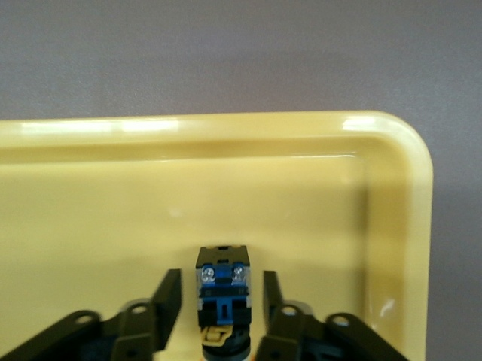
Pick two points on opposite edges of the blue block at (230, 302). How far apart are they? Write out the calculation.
Real span ≈ 2.8 cm
Opposite edges: (198, 304), (250, 302)
Span in pixels = √((250 - 198)² + (304 - 302)²) = 52 px
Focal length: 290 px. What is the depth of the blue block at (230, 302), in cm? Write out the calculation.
Depth = focal length × real span / span in pixels = 290 × 2.8 / 52 = 15.6 cm
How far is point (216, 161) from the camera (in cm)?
18.2
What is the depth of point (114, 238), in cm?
18.7
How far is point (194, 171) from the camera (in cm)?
18.4
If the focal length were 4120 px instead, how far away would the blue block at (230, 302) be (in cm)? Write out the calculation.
Depth = focal length × real span / span in pixels = 4120 × 2.8 / 52 = 221.8 cm
